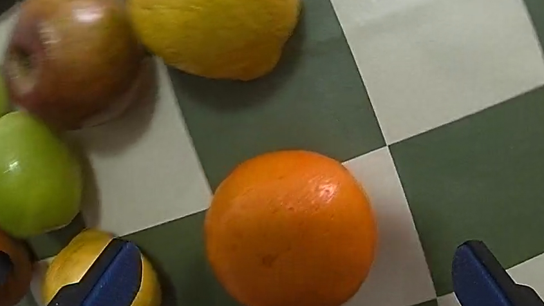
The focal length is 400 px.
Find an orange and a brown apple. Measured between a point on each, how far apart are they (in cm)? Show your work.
Orange: pixel (289, 224), depth ≈ 12.3 cm
Brown apple: pixel (71, 67), depth ≈ 12.8 cm
Difference across the image ≈ 9.6 cm
Depth difference = 12.8 - 12.3 = 0.5 cm
Total distance = sqrt(difference across the image^2 + depth difference^2) = sqrt(9.6^2 + 0.5^2) = 9.6 cm
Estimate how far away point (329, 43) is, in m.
0.159
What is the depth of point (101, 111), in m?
0.145
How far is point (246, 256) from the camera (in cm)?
12.5
